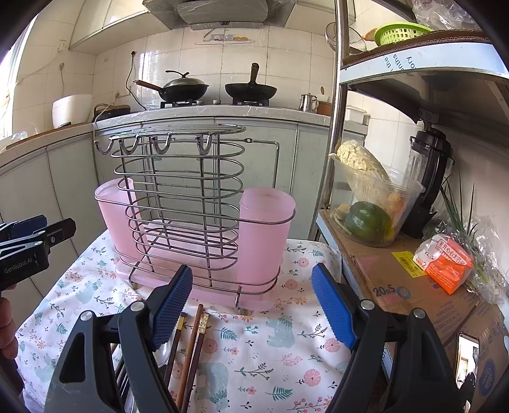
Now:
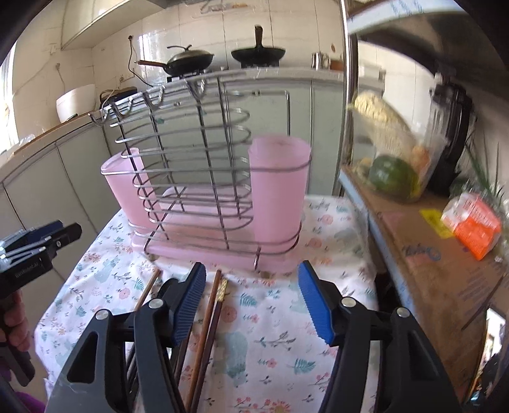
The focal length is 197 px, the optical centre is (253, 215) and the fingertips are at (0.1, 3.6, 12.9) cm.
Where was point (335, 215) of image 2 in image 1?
[311, 258]
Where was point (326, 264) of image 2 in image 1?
[301, 304]
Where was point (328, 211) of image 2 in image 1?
[304, 254]
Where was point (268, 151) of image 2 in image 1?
[256, 202]
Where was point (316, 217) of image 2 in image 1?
[293, 259]
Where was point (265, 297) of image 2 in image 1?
[244, 332]
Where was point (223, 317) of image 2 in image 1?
[205, 348]
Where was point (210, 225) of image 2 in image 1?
[196, 263]
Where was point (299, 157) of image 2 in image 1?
[285, 212]
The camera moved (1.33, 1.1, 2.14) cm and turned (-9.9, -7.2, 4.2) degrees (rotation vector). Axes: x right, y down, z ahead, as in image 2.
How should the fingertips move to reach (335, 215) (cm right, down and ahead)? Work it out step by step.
In image 1: (311, 258)
Lens distortion: small
Corrected for the turn = (311, 258) rotated by (9.9, 7.2, -4.2) degrees = (339, 219)
Shift in x = 339 - 335 = 4 px, too small to triangulate
Depth by eye ≈ 31.9 cm
Right of the camera ≈ 14.2 cm
Down from the camera ≈ -0.1 cm
From the fingertips = (right, down, depth) - fingertips = (14.2, -0.1, 31.9) - (0.1, 3.6, 12.9) = (14.1, -3.7, 19.0) cm
Between the fingers? no
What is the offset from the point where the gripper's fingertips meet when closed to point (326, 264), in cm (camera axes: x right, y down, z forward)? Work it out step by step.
In image 1: (301, 304)
Lens distortion: small
Corrected for the turn = (301, 304) rotated by (9.9, 7.2, -4.2) degrees = (330, 264)
Shift in x = 330 - 326 = 4 px, too small to triangulate
Depth by eye ≈ 24.5 cm
Right of the camera ≈ 9.9 cm
Down from the camera ≈ 6.6 cm
From the fingertips = (right, down, depth) - fingertips = (9.9, 6.6, 24.5) - (0.1, 3.6, 12.9) = (9.8, 3.0, 11.6) cm
Between the fingers? no
